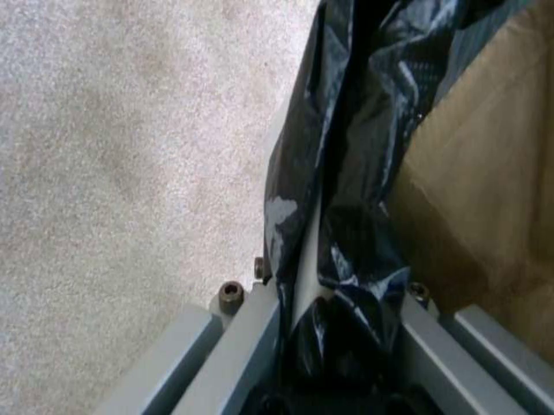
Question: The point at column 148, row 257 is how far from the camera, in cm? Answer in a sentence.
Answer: From the viewpoint of this photo, the point at column 148, row 257 is 34 cm away.

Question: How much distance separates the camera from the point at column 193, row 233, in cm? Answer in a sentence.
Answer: The point at column 193, row 233 is at a depth of 39 cm.

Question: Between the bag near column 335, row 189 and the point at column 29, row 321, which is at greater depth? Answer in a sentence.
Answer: Given the bag near column 335, row 189 and the point at column 29, row 321, the farther one from the lens is the point at column 29, row 321.

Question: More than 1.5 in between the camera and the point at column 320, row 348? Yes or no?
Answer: yes

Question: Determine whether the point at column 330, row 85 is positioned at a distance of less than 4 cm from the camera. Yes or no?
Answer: no

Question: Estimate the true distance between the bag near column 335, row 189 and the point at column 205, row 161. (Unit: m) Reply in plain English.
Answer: Straight-line distance, the bag near column 335, row 189 to the point at column 205, row 161: 0.33 m.

